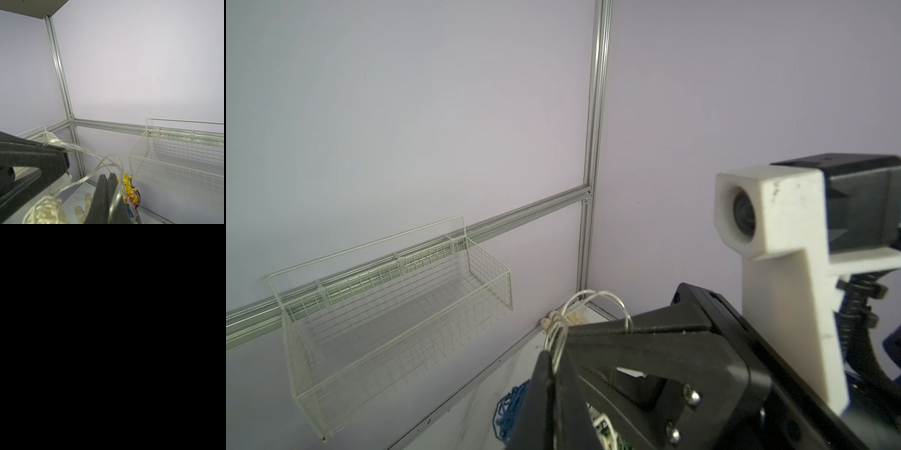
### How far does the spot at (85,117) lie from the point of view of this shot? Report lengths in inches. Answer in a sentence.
It's roughly 27.9 in from the lens.

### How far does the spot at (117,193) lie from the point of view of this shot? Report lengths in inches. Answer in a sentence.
It's roughly 2.9 in from the lens.

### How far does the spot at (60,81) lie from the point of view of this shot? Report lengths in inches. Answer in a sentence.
It's roughly 28.0 in from the lens.

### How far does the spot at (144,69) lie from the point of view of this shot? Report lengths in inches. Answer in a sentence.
It's roughly 17.5 in from the lens.

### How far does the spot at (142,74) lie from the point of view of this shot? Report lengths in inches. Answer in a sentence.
It's roughly 17.9 in from the lens.

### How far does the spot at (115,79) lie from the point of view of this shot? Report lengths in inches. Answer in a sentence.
It's roughly 20.7 in from the lens.

